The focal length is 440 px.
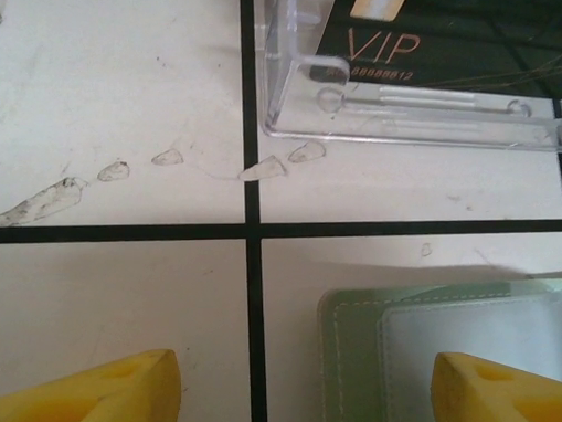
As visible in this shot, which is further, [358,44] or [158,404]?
[358,44]

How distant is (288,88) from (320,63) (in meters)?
0.011

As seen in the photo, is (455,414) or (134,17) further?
(134,17)

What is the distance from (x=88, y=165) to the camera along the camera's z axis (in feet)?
0.346

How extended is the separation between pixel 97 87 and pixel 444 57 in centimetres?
8.9

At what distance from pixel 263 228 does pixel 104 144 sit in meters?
0.044

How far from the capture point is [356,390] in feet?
0.350

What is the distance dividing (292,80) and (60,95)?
2.27 inches

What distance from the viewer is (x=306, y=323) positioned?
0.359 feet

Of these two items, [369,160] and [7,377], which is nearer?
[7,377]

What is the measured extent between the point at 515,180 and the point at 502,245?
0.069ft

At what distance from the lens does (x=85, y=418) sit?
0.066m

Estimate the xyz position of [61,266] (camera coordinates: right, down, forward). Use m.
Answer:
(-0.050, 0.013, 0.101)

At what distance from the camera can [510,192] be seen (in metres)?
0.128

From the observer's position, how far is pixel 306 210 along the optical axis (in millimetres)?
115

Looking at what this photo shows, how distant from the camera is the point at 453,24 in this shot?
0.104 meters

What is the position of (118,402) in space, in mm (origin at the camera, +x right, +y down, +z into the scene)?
(-25, 30, 69)

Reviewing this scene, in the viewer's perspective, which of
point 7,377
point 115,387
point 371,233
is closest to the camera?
point 115,387

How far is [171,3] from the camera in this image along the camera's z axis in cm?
11.7

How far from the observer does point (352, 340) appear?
0.109 meters

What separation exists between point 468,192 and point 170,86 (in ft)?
0.289

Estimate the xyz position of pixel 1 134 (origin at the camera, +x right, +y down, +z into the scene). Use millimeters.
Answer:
(-64, -18, 103)

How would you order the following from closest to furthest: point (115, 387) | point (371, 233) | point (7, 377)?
point (115, 387), point (7, 377), point (371, 233)
